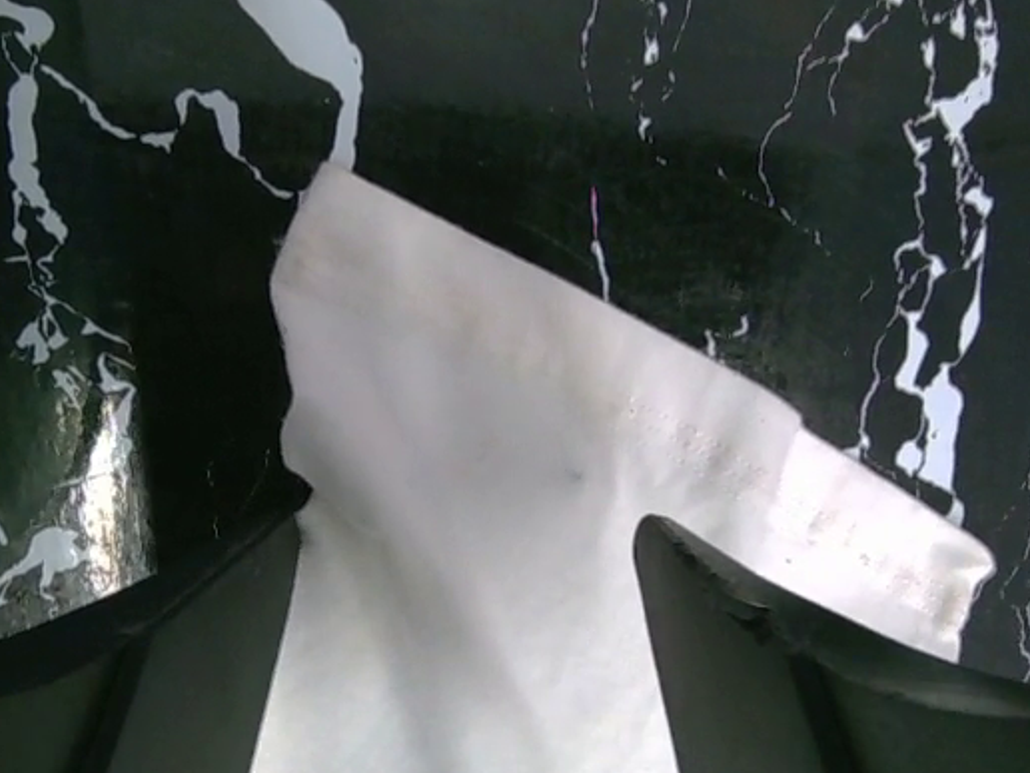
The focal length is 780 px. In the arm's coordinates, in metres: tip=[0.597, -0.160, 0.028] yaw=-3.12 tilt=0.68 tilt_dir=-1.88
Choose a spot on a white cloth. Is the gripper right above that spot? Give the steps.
White cloth: at (466, 748)
Where the gripper would land: (452, 517)
Offset right in the picture ≈ 0.004 m
Offset up in the picture ≈ -0.056 m
Picture right, in the arm's axes = (cos(yaw), sin(yaw)) = (cos(-3.12), sin(-3.12)) = (-1.000, -0.022)
Picture up, in the arm's axes = (-sin(yaw), cos(yaw)) = (0.022, -1.000)
Move = offset right * picture right + offset up * picture up = 0.004 * (-1.000, -0.022) + (-0.056) * (0.022, -1.000) = (-0.005, 0.056) m
Goal = tip + move = (0.597, -0.160) + (-0.005, 0.056) = (0.592, -0.104) m
Length of the move = sqrt((-0.005)^2 + 0.056^2) = 0.056 m
Lined up (within 0.02 m)? 0.056 >= 0.02, so no
